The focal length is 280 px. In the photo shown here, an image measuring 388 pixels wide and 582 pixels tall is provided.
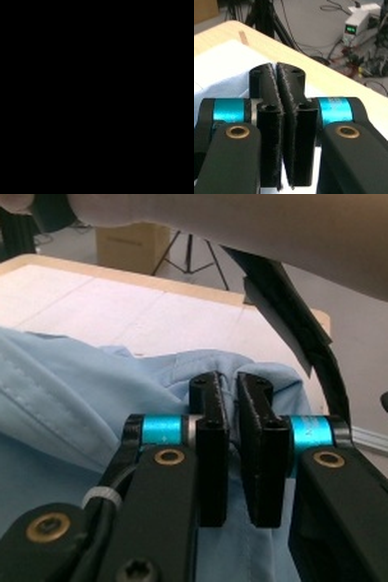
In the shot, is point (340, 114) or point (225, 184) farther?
point (340, 114)

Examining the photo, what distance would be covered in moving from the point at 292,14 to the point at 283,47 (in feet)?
5.42

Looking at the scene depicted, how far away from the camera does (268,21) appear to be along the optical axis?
58.54 inches

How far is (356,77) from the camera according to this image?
1512 millimetres

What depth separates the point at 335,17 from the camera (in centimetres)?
207.3

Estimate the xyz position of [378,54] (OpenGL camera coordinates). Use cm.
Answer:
(47.7, 24.2, -162.1)

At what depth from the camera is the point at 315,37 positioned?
6.140 feet

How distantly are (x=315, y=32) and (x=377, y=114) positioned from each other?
5.122 feet

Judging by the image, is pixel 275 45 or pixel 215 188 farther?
pixel 275 45

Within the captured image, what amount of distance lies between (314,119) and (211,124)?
3.1cm

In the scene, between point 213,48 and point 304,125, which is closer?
point 304,125

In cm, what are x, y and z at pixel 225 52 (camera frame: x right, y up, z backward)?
(-12.8, 8.6, -52.5)

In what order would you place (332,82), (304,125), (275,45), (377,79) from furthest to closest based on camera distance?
(377,79) > (275,45) > (332,82) > (304,125)

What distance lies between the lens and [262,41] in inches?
23.27

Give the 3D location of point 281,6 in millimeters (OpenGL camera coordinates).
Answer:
(-80, 733, -2228)

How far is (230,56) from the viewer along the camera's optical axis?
51.5 cm

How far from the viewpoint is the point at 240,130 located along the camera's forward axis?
0.07 m

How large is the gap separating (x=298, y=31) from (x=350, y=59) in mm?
497

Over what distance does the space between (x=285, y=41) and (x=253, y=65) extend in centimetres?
103.7

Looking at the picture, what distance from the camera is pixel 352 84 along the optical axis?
1.584ft

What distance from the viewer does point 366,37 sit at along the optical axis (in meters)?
1.71

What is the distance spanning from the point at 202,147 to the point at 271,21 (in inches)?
58.13

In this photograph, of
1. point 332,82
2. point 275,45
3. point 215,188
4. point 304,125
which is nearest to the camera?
point 215,188
